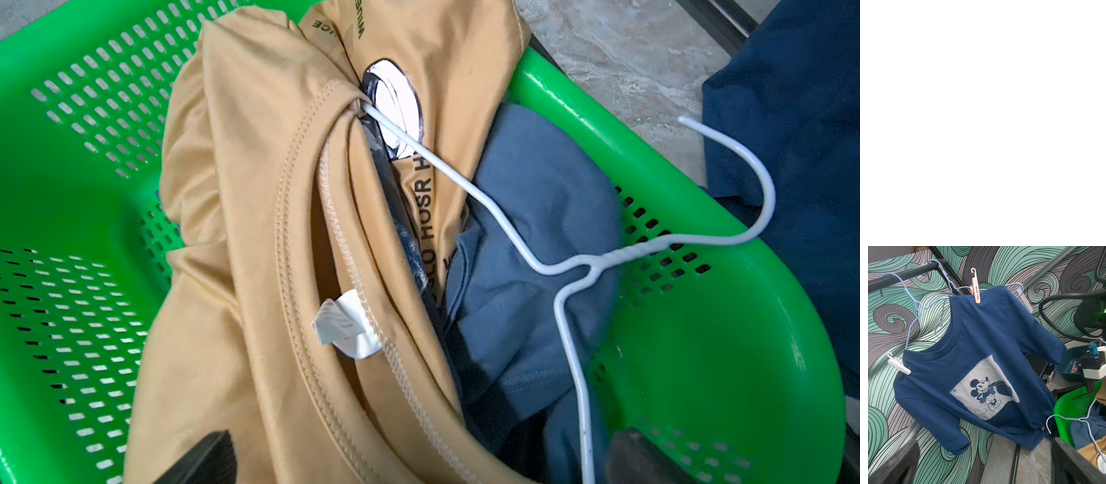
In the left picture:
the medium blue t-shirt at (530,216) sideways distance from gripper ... Right 5.0 centimeters.
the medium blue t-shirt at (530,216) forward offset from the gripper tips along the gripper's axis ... 9.6 centimeters.
